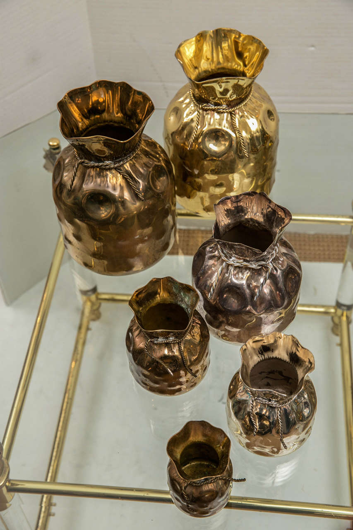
- est. length of the brass sack vase located at column 113, row 181: 0.26 m
- width of the brass sack vase located at column 113, row 181: 0.16 m
